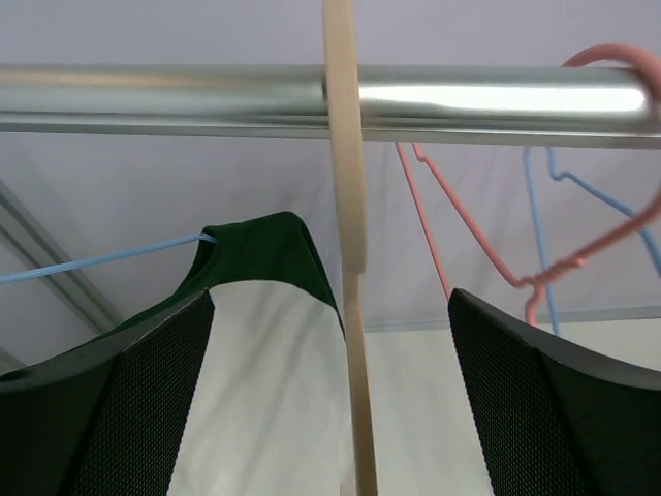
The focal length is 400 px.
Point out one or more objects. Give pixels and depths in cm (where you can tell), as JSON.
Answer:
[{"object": "rail", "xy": [155, 98], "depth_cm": 10.9}, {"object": "beige hanger", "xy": [346, 196]}, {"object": "pink hanger", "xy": [542, 274]}]

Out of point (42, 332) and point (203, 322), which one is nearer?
point (203, 322)

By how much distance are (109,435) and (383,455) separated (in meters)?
0.535

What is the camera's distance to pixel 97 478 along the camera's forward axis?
3.15 inches

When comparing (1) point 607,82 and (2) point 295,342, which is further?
(2) point 295,342

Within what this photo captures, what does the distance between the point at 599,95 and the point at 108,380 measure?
12.9cm

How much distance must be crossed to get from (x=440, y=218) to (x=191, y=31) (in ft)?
1.078

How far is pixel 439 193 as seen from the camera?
1.521 feet

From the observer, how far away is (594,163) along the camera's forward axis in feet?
1.436

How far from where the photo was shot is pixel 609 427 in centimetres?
6.5

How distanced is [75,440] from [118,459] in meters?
0.017

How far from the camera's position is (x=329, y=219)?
48.7 cm

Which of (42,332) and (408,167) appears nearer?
(408,167)

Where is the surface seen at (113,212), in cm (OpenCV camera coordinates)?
(-25.7, -4.5, 46.7)

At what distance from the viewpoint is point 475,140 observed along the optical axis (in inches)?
4.23

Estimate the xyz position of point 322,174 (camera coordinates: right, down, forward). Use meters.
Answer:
(-0.012, -0.083, 0.435)

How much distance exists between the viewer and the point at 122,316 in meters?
0.634

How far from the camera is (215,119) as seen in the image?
11.1 centimetres
